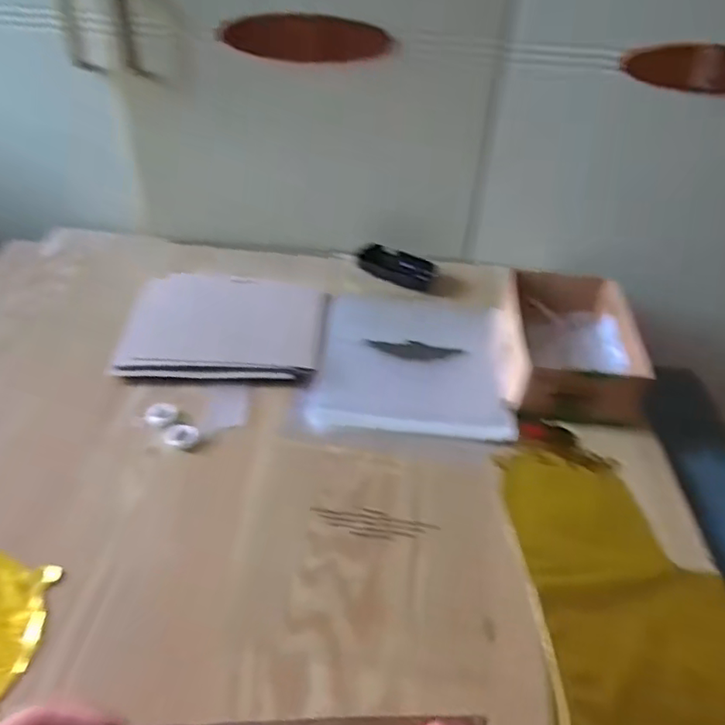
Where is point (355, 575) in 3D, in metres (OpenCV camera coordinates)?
(-0.005, 0.170, 0.476)

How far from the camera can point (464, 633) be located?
446 millimetres

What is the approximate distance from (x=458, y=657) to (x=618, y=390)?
0.322 metres

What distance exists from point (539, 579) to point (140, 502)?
0.343 meters

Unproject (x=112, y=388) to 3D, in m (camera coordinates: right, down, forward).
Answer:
(-0.266, 0.028, 0.636)

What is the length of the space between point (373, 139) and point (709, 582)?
2.753 ft

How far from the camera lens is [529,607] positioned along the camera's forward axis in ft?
1.501

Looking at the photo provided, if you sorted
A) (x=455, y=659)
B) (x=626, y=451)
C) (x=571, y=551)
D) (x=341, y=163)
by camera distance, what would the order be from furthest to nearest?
(x=341, y=163) > (x=626, y=451) > (x=571, y=551) > (x=455, y=659)

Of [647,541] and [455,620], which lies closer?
[455,620]

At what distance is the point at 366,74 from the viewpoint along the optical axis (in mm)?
966

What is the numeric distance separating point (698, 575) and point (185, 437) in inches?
18.18

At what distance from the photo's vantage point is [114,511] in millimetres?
512

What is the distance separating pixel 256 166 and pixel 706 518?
0.766 m

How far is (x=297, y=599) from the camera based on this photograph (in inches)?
18.03

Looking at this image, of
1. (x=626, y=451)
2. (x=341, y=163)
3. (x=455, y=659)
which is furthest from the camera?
(x=341, y=163)

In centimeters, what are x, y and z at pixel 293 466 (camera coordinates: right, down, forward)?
(-6.5, 9.7, 55.8)

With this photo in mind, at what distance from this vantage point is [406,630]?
0.446 meters

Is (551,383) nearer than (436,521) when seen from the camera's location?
No

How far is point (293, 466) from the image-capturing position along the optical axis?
557mm

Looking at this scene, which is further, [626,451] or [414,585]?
[626,451]

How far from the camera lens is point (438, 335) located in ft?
2.311

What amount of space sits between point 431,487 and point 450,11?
1841mm

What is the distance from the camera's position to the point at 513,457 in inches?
22.59
